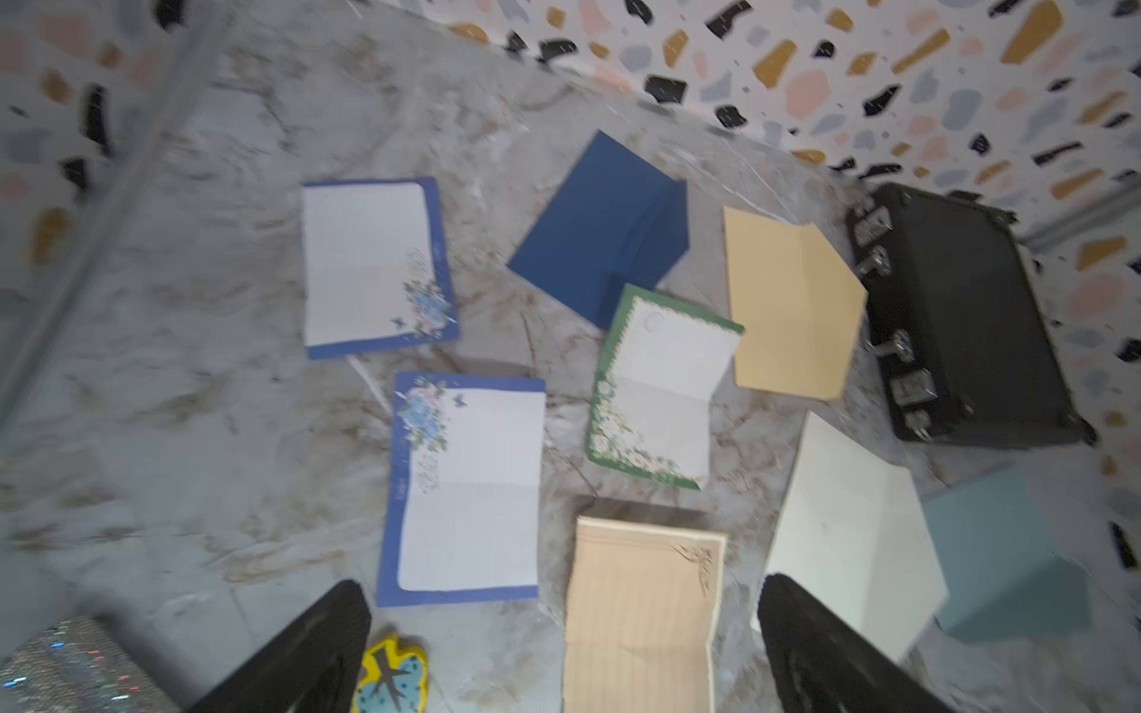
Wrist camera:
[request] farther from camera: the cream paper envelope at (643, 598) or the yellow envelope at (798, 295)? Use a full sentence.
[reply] When the cream paper envelope at (643, 598) and the yellow envelope at (798, 295) are compared by camera distance, the farther is the yellow envelope.
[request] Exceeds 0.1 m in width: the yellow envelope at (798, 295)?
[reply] Yes.
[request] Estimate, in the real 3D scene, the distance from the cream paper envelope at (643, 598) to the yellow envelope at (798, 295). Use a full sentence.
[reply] A straight line from the cream paper envelope at (643, 598) to the yellow envelope at (798, 295) would be 36.6 cm long.
